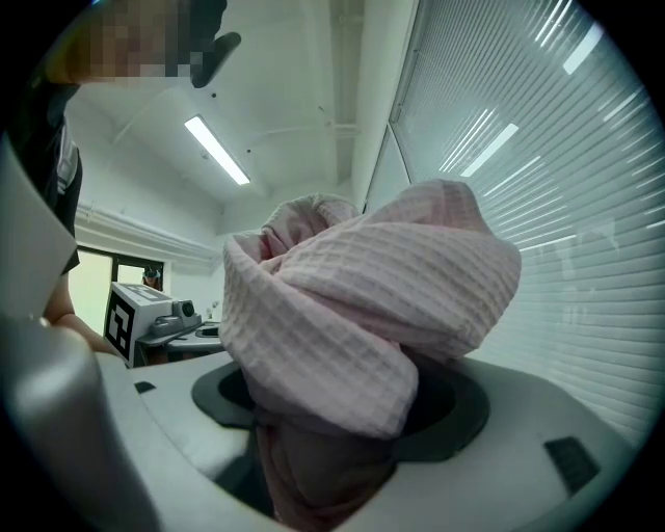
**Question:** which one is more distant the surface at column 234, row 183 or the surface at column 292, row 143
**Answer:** the surface at column 234, row 183

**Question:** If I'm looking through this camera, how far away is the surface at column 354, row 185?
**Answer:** 2.61 metres

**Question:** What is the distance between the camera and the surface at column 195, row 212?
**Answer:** 2.50 metres

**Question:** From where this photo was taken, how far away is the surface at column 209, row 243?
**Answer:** 2.97 metres

